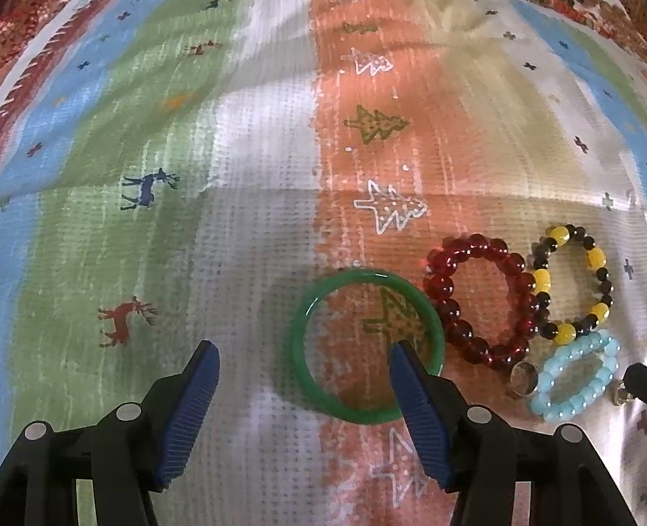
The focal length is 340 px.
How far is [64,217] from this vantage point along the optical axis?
166 mm

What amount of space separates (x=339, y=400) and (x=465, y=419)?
7.8 cm

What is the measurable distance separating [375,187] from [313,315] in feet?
0.268

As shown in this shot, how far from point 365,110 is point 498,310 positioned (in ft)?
0.497

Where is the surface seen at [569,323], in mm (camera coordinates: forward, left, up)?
(157, -143, -35)

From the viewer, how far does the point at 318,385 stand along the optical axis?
5.62 inches

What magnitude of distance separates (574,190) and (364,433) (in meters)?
0.220

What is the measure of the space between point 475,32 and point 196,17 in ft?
0.966

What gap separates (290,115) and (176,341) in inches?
6.03

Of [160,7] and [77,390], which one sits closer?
[77,390]

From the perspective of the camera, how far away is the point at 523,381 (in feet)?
0.484

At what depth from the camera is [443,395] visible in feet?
0.276

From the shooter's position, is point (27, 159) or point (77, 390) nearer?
point (77, 390)

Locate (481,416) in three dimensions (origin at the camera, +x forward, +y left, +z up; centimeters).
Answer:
(7.3, -4.0, -3.8)

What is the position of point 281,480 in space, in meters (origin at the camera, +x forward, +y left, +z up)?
(0.123, 0.017, -0.092)

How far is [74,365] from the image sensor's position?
0.134 m

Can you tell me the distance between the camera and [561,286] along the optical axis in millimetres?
170

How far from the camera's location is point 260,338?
0.489 feet

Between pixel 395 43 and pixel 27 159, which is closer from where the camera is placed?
pixel 27 159

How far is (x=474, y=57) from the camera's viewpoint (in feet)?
0.844

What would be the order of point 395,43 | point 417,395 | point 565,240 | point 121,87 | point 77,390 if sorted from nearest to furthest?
1. point 417,395
2. point 77,390
3. point 565,240
4. point 121,87
5. point 395,43

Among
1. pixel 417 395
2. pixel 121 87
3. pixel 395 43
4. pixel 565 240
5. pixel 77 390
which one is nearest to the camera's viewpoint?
pixel 417 395

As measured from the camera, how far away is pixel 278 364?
145 mm
